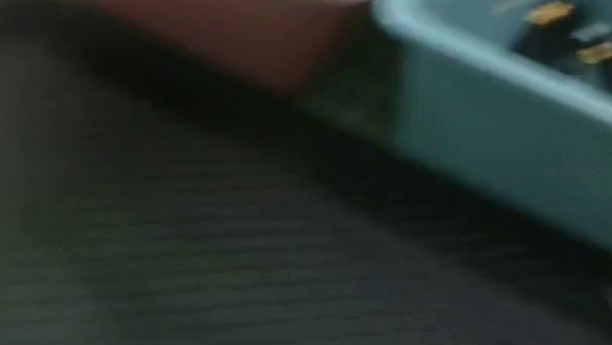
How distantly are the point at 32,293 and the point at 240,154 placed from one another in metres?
0.133

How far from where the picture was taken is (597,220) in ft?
1.357

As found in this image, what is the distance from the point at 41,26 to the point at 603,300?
325 millimetres

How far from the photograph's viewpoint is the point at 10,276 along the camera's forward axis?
36.0 cm

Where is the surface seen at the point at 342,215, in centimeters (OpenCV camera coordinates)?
(1.7, 2.0, 42.7)

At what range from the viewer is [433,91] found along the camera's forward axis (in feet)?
1.359

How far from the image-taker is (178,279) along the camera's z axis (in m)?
0.376

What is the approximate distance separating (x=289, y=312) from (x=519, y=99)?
13.1 cm

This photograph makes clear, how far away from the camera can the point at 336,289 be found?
0.387m

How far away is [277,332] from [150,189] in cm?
9.9

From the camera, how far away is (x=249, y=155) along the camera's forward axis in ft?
1.476

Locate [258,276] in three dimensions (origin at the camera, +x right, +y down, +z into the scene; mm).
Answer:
(-20, 44, 385)

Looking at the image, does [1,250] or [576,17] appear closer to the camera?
[1,250]

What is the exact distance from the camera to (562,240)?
1.419 feet

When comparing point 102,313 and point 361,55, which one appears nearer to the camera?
point 102,313

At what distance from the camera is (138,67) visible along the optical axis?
0.496 m

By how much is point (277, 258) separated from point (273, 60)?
11.7 centimetres

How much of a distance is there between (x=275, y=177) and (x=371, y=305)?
8.9cm

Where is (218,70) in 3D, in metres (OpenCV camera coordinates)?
(-0.047, -0.054, 0.488)

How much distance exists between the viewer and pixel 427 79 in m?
0.412

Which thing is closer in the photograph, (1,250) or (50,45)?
(1,250)
